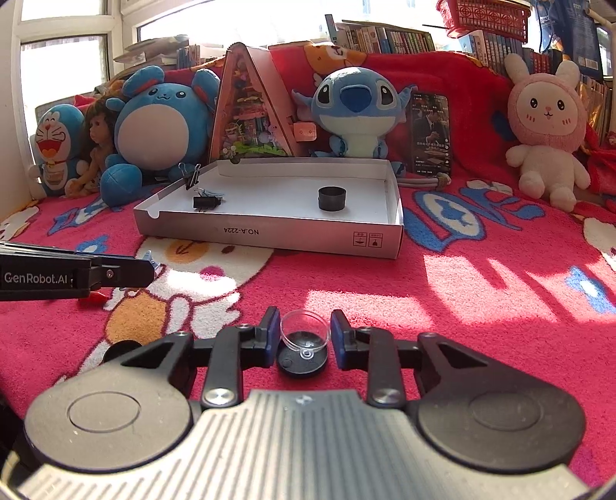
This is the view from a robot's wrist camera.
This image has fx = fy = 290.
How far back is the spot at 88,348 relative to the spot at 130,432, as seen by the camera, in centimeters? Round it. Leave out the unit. 13
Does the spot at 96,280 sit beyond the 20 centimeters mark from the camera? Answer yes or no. no
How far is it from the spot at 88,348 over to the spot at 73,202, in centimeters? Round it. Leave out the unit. 46
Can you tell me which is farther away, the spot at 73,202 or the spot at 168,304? spot at 73,202
